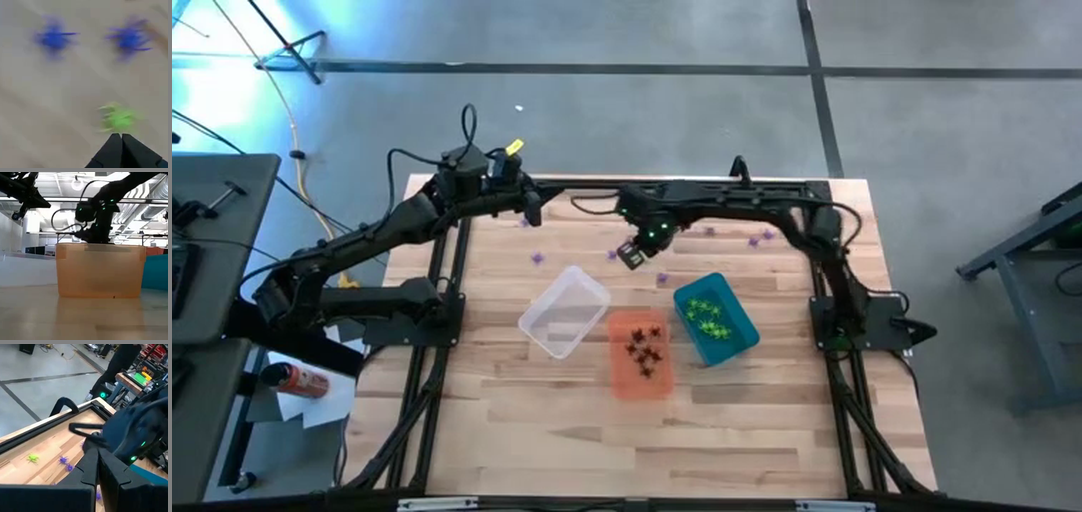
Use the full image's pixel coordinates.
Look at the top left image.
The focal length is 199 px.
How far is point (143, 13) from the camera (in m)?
0.142
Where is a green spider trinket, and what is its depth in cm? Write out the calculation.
Location: (117, 118)
Edges: (102, 118), (136, 116)
Span in the image = √((136 − 102)² + (118 − 116)²) = 34 px
Actual span ≈ 2.7 cm
Distance = focal length × actual span ÷ span in the image = 199 × 2.7 ÷ 34 = 15.8 cm
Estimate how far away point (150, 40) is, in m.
0.144
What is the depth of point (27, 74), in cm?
15.9
